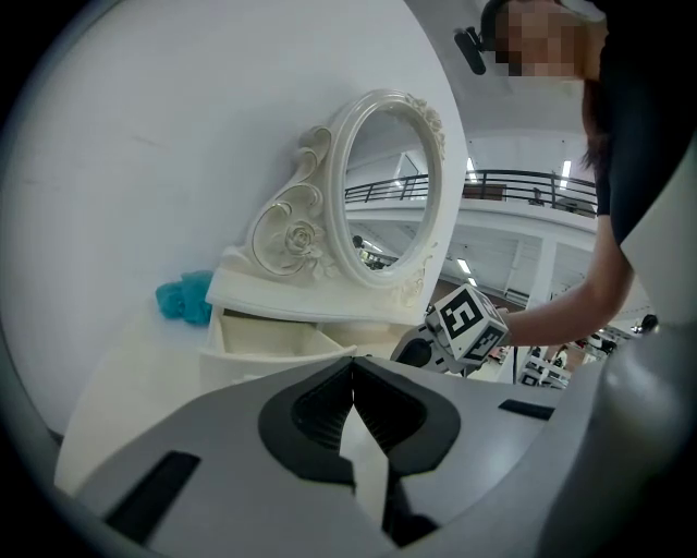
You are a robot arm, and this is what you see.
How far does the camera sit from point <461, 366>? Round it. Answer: 18 centimetres
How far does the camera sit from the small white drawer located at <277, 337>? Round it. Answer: 23 centimetres
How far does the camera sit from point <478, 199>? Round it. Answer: 216 centimetres
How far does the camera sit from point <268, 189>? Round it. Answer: 28 centimetres
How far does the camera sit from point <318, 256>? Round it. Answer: 35 centimetres
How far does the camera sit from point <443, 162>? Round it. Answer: 54 centimetres
